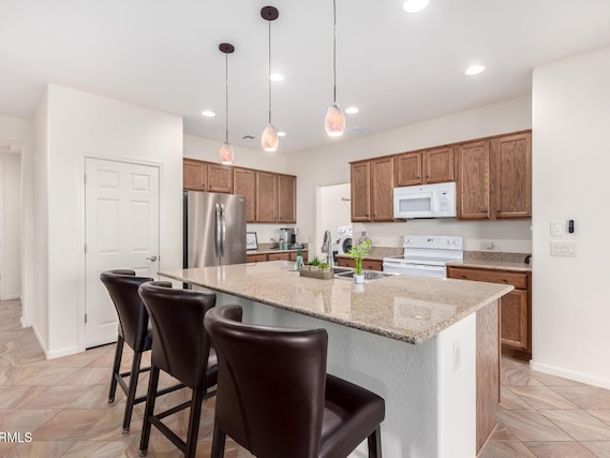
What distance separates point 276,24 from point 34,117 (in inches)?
143

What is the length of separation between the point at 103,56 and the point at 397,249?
13.5 feet

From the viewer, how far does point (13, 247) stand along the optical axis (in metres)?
5.75

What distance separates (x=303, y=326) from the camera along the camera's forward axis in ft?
6.29

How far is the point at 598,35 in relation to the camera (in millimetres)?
2495

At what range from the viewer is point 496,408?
215 cm

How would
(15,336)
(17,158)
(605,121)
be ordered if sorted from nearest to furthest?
1. (605,121)
2. (15,336)
3. (17,158)

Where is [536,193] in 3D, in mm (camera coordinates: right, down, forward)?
(2120, -325, 2989)

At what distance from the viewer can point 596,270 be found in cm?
269

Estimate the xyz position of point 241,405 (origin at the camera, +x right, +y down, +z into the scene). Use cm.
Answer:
(-21, 59, 107)

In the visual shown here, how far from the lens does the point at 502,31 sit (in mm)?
2428

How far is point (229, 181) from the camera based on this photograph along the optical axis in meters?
5.24

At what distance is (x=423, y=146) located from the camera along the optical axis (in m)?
4.51

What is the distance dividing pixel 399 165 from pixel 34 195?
4748 mm

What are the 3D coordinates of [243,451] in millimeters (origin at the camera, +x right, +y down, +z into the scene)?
(-362, 1310, 1895)

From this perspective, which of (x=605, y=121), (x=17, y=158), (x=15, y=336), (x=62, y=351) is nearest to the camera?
(x=605, y=121)

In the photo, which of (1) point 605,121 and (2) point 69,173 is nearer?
(1) point 605,121

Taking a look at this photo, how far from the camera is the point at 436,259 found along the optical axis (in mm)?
4272

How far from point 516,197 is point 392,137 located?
6.38ft

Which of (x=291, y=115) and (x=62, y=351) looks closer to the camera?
(x=62, y=351)

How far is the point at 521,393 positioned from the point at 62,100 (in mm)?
4989

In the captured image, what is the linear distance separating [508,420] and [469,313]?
56.0 inches

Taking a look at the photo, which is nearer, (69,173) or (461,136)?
(69,173)
